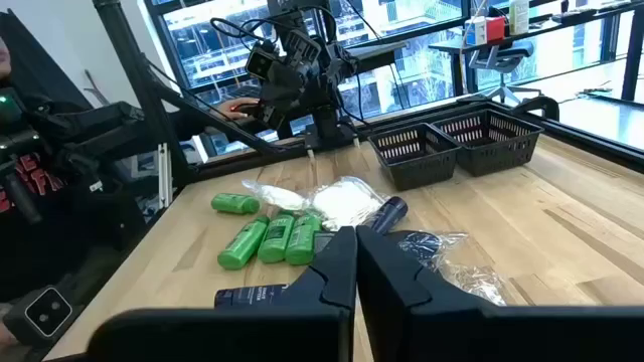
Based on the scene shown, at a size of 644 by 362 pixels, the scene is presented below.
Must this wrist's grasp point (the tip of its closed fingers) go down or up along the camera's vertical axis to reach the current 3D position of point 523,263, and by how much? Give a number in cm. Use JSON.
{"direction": "down", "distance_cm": 6.2}

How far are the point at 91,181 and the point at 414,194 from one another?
0.756 metres

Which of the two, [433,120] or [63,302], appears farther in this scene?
[433,120]

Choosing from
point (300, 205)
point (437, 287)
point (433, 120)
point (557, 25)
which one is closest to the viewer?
point (437, 287)

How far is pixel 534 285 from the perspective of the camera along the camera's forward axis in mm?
290

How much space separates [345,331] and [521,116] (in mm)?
709

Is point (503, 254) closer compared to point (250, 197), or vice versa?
point (503, 254)

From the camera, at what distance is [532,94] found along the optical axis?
10.835ft

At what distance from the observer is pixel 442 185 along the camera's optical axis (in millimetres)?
487

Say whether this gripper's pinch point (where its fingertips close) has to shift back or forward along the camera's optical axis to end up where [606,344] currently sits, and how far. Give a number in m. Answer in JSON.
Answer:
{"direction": "back", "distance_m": 0.073}

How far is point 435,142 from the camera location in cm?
55.6

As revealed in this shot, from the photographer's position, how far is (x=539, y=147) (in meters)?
0.526

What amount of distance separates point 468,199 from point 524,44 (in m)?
3.613

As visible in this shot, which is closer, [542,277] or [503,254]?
[542,277]

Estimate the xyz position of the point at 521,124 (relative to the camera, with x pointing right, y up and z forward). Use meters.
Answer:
(0.299, 0.088, 0.503)

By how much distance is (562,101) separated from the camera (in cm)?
310.1

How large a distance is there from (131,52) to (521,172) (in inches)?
29.07

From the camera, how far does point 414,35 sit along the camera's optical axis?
3409mm

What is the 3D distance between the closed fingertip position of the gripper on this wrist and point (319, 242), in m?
0.279

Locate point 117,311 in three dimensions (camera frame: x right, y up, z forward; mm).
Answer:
(-258, -159, 394)

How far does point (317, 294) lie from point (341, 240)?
0.030m

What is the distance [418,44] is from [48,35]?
10.884 ft

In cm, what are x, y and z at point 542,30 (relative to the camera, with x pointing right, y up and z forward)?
(141.3, 99.3, 213.8)

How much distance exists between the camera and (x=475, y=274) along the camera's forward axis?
31.8 cm

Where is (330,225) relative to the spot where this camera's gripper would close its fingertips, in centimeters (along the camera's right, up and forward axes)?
(-0.8, -4.0, 31.7)

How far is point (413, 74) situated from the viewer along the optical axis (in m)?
3.549

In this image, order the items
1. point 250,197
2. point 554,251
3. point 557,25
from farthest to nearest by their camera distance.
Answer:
1. point 557,25
2. point 250,197
3. point 554,251
